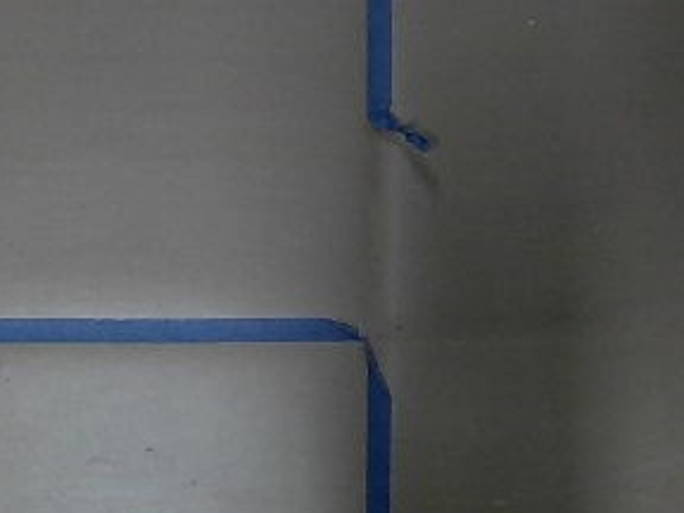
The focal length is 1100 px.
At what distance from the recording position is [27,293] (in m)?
0.46

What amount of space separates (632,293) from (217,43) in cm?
19.9

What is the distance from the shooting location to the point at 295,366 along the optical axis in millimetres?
459

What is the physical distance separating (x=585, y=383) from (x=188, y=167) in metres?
0.19

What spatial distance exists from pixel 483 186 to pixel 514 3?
0.07m

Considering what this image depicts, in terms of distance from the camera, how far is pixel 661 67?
18.13 inches

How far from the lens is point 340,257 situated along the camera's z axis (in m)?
0.46

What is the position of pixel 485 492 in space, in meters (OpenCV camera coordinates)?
(0.061, 0.100, 0.461)

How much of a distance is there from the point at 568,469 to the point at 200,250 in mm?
180

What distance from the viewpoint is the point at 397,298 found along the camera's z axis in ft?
1.51

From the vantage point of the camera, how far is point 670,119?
461 millimetres

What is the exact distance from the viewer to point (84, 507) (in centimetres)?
45.7

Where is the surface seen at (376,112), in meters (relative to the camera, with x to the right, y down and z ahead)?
(0.014, -0.058, 0.458)

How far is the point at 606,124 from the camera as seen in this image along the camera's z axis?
46.0cm

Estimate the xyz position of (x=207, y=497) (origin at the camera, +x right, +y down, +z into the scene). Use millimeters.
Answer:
(-57, 102, 458)

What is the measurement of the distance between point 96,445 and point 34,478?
0.03m

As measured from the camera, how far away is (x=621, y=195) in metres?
0.46

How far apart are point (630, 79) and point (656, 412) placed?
0.452ft
